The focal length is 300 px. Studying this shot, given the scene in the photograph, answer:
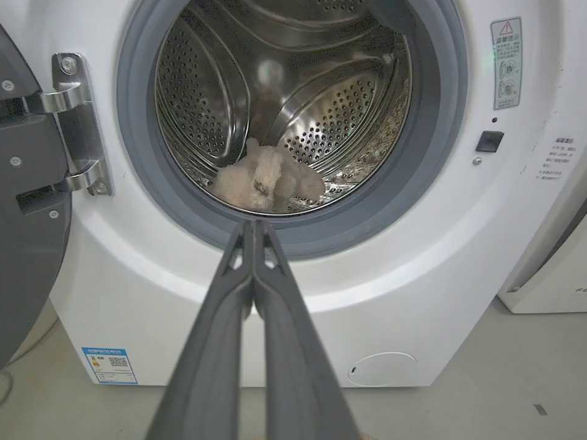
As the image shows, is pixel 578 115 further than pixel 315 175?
No

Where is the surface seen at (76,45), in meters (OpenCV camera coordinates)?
(-0.190, -0.154, 0.237)

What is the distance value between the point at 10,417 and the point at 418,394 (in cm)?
73.3

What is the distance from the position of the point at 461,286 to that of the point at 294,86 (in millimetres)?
496

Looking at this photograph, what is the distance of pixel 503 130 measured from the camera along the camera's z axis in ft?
1.081

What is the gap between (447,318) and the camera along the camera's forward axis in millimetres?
467

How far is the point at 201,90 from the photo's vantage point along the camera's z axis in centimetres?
61.0

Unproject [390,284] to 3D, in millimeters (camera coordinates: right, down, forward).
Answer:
(126, 86, 422)

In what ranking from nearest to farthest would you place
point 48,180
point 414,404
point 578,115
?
point 48,180, point 578,115, point 414,404

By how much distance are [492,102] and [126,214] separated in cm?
40.7

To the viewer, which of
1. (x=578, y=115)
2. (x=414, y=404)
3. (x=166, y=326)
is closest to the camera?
(x=578, y=115)

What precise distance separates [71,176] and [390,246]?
370 millimetres

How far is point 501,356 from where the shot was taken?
69.6 cm

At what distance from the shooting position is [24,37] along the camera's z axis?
21.0cm

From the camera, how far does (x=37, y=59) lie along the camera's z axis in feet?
0.743

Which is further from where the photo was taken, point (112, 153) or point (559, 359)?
point (559, 359)

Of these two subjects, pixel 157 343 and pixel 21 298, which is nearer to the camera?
pixel 21 298

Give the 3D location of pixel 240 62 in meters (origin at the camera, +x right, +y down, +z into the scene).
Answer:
(-0.111, -0.327, 0.611)

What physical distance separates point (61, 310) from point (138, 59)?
35.5 cm

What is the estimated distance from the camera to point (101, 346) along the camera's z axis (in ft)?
1.436

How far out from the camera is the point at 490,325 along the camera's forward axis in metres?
0.766

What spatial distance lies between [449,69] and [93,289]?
0.471m

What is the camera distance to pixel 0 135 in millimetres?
198
